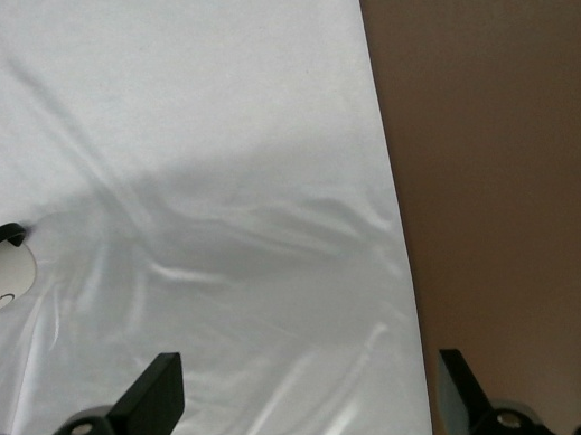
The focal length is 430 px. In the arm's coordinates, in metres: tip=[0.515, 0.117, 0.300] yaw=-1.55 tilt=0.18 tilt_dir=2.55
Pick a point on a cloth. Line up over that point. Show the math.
Cloth: at (181, 129)
Going straight down, the gripper lands at: (356, 180)
Gap right in the picture ~ -0.184 m
Gap up in the picture ~ 0.054 m
Picture right, in the arm's axes = (cos(yaw), sin(yaw)) = (cos(-1.55), sin(-1.55)) = (0.021, -1.000)
Picture up, in the arm's axes = (-sin(yaw), cos(yaw)) = (1.000, 0.021)
Move = gap right * picture right + gap up * picture up = -0.184 * (0.021, -1.000) + 0.054 * (1.000, 0.021) = (0.050, 0.185) m
New position = tip + move = (0.515, 0.117) + (0.050, 0.185) = (0.565, 0.302) m
Distance to move = sqrt(0.050**2 + 0.185**2) = 0.192 m
Already lined up (within 0.02 m)? 0.192 >= 0.02, so no
